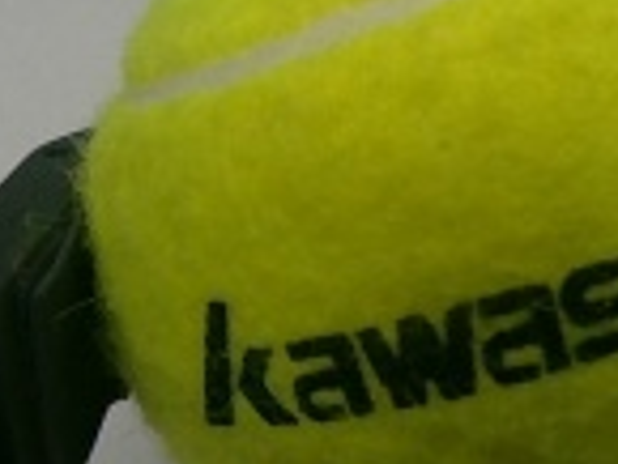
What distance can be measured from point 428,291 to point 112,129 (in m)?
0.023

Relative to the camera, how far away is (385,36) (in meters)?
0.048

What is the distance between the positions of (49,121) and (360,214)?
0.520 ft

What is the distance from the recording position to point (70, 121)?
0.632 feet

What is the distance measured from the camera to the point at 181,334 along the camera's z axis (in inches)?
2.10

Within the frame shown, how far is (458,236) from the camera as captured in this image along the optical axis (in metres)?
0.046

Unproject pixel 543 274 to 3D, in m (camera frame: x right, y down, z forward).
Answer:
(0.012, 0.002, 0.046)

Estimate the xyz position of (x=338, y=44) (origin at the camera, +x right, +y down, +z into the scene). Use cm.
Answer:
(0.2, -1.0, 4.8)

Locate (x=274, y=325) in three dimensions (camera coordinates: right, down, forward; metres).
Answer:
(-0.002, 0.005, 0.050)

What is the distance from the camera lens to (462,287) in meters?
0.046

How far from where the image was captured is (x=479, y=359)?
0.154ft

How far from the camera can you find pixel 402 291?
1.84 inches

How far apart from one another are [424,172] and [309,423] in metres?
0.015

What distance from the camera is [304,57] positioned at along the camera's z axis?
0.161 ft

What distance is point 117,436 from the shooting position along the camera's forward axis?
0.479ft
